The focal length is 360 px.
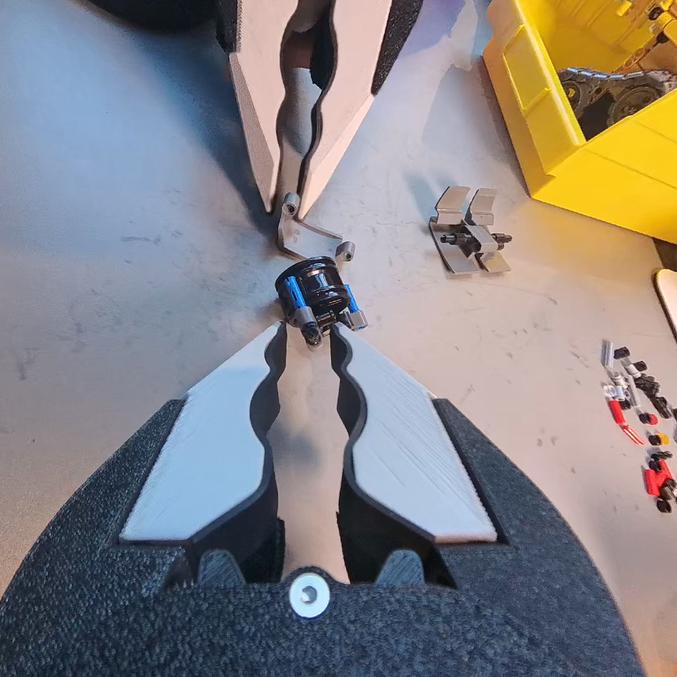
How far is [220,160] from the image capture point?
19.7cm

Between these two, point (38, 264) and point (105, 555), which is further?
point (38, 264)

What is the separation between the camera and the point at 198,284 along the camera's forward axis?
162 mm

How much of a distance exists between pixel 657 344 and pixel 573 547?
13.40 inches

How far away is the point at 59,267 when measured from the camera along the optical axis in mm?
139

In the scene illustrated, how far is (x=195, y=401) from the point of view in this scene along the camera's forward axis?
0.090 m

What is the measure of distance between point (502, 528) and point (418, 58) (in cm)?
39.1

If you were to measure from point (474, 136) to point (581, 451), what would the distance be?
0.260 metres

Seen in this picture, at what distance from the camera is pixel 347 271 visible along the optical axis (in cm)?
20.5

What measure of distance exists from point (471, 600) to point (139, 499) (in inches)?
2.33

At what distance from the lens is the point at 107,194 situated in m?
0.160

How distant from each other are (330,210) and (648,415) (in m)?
0.261

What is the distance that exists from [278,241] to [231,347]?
2.62 inches

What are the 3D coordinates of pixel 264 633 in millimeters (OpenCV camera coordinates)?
(-10, 39, 44)

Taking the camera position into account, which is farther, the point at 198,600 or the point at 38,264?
the point at 38,264

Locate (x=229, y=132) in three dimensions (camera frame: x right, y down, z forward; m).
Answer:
(-0.064, -0.115, 0.208)

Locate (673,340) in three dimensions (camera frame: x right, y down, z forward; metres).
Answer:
(0.285, 0.004, 0.334)

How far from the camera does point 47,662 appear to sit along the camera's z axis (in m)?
0.042

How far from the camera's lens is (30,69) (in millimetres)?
169

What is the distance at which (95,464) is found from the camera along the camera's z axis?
4.63 inches

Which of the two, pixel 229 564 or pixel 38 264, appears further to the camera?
pixel 38 264
